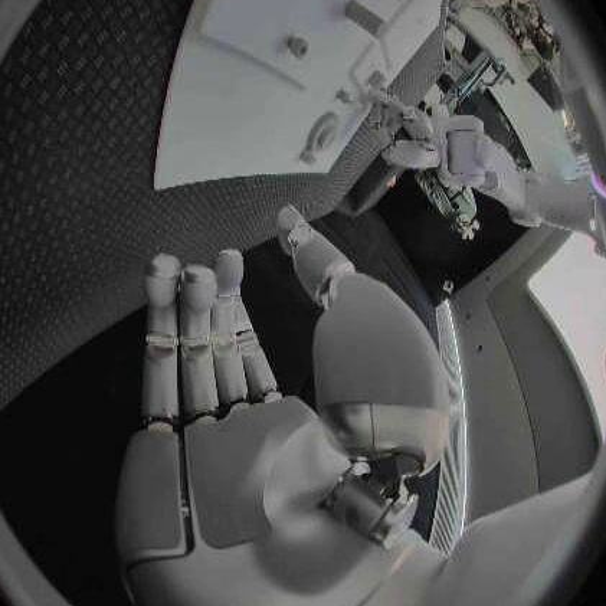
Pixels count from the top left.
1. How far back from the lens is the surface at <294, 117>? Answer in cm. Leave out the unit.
19.5
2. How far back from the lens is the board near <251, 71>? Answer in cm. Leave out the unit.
11.0
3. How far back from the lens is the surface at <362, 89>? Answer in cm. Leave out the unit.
23.0
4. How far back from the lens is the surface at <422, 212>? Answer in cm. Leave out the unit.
213.8
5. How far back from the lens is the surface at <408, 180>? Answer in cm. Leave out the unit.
197.5
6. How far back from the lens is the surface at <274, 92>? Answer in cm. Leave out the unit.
14.5
